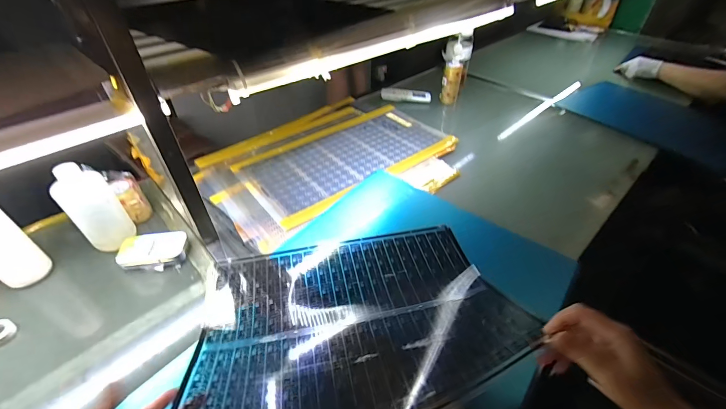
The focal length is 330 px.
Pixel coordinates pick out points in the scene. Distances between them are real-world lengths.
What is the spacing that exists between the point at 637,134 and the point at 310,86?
4.541 feet

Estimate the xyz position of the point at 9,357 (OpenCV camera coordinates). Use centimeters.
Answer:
(-51.5, 22.3, 48.6)

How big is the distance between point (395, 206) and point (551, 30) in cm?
132.1

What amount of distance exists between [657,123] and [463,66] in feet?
1.826

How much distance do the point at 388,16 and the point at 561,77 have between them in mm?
1127

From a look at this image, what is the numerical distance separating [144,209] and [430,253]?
0.567 meters

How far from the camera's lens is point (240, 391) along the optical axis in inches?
15.92

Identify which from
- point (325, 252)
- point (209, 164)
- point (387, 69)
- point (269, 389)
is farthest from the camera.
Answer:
point (387, 69)

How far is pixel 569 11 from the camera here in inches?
55.06

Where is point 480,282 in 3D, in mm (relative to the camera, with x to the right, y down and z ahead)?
(192, 128, 546)

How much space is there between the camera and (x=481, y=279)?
556 mm

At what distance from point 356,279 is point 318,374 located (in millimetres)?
173

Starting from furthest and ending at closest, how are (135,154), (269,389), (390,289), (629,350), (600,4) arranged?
(600,4)
(135,154)
(390,289)
(269,389)
(629,350)

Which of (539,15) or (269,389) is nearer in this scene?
(269,389)

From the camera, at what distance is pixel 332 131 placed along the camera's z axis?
0.917 meters

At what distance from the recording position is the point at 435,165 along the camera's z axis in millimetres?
799

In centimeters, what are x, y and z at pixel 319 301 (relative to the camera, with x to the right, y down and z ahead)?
(-7.0, 15.6, 53.8)

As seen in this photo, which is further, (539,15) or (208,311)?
(539,15)

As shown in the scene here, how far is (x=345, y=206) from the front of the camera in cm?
70.7

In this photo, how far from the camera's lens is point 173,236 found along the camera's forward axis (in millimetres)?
612

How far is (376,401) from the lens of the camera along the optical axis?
0.396m

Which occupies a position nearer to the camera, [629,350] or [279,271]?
[629,350]

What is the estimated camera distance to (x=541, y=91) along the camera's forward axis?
1558 millimetres
